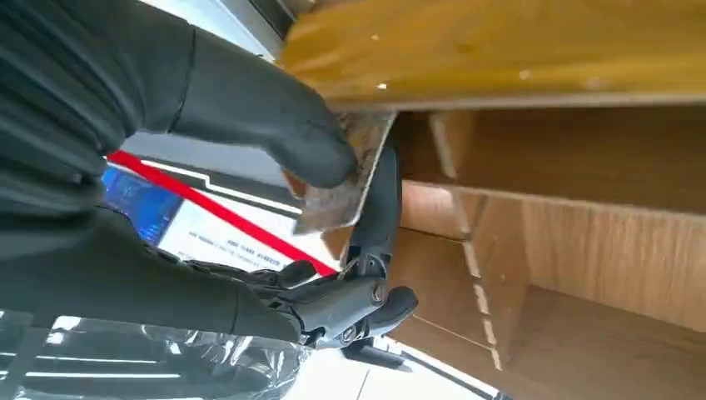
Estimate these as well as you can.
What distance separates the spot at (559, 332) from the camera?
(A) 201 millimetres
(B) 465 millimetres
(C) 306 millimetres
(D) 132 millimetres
A
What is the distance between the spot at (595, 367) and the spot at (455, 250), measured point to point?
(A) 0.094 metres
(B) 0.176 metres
A
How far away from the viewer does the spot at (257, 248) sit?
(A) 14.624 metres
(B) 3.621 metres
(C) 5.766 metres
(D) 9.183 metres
B
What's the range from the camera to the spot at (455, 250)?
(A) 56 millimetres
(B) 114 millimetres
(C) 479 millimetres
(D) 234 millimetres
D
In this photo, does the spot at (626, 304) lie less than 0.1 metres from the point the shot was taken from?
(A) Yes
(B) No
B
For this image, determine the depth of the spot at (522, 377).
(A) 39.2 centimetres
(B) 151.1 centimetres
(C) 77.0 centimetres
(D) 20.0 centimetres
D
